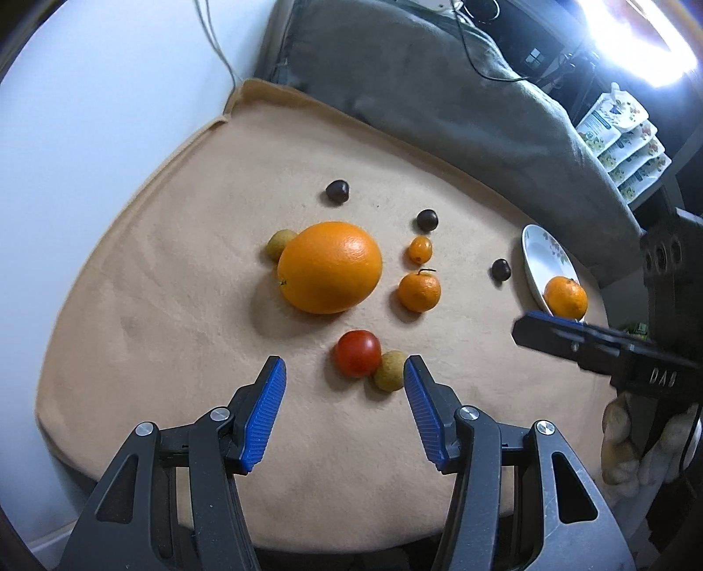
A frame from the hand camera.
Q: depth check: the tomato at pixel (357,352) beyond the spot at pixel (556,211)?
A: Nope
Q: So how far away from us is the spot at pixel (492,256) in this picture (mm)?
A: I'd say 304 mm.
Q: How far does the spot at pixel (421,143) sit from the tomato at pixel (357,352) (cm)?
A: Close to 29.6 cm.
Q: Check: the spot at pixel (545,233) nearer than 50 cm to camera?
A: Yep
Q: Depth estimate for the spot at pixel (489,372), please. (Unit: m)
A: The spot at pixel (489,372) sits about 0.224 m away.
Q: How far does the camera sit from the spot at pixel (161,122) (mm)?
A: Its depth is about 156 mm.
